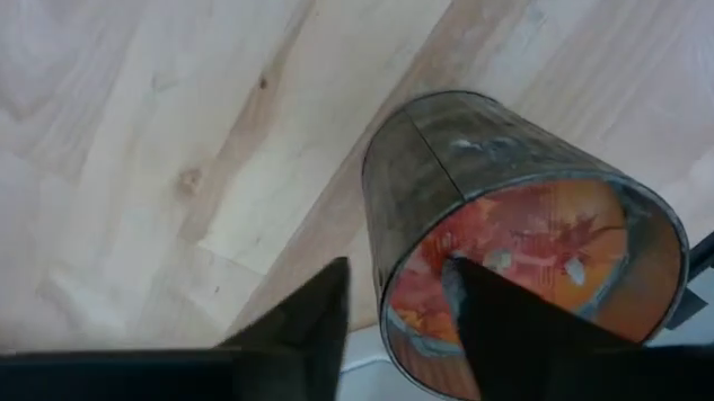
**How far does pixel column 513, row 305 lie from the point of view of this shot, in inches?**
That's 2.8 in.

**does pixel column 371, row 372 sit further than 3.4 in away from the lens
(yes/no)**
Yes

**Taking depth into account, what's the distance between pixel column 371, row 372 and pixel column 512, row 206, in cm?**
It comes to 12.4 cm.

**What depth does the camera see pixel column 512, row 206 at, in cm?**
The depth is 9.5 cm.

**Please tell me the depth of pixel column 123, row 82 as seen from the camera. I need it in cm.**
14.7 cm from the camera.

